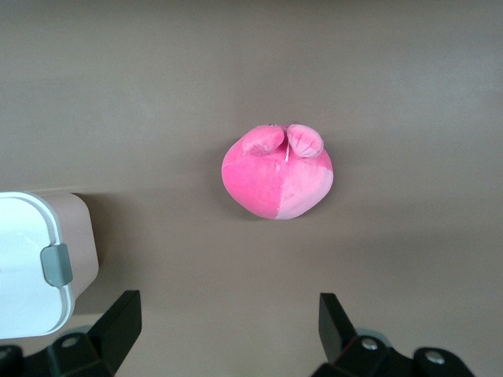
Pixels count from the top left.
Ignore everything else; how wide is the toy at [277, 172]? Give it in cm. 18.1
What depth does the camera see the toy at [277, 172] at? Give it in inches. 17.7
